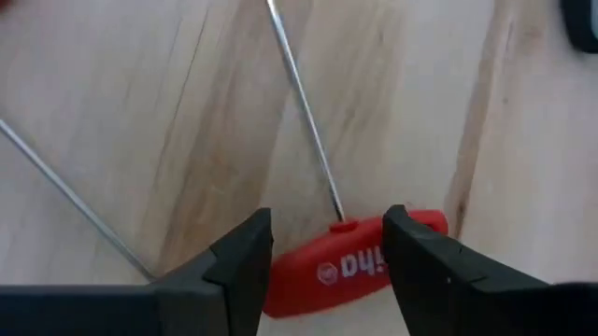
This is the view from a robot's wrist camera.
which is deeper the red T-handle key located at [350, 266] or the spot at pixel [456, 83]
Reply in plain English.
Between the red T-handle key located at [350, 266] and the spot at pixel [456, 83], the greater distance from the camera belongs to the spot at pixel [456, 83].

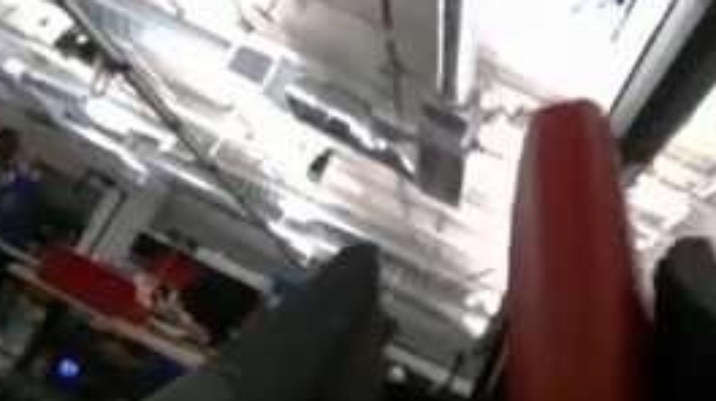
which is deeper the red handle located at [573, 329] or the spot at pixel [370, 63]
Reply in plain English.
Between the red handle located at [573, 329] and the spot at pixel [370, 63], the greater distance from the camera belongs to the spot at pixel [370, 63].

